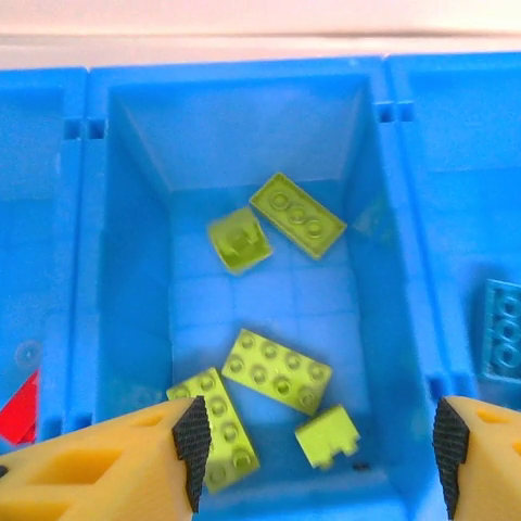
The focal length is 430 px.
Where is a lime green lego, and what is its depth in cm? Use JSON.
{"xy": [294, 212], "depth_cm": 30.0}
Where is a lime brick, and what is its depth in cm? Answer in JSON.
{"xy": [237, 236], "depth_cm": 29.2}
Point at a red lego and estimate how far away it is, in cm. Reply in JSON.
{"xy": [14, 422], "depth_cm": 22.9}
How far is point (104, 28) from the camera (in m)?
0.37
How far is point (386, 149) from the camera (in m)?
0.21
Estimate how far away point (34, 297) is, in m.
0.28
